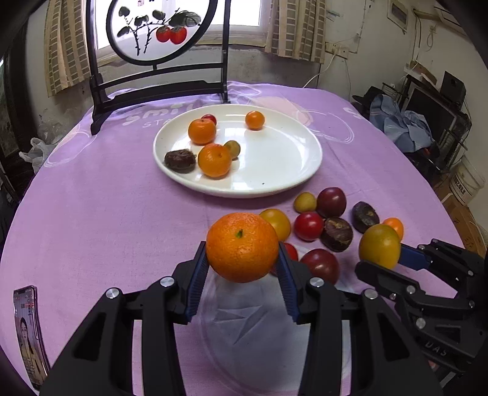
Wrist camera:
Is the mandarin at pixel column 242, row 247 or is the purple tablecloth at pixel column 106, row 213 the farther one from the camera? The purple tablecloth.
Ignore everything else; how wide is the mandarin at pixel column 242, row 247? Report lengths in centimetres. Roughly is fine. About 4 cm.
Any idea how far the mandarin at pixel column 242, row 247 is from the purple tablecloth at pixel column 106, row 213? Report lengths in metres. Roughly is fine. About 0.20 m.
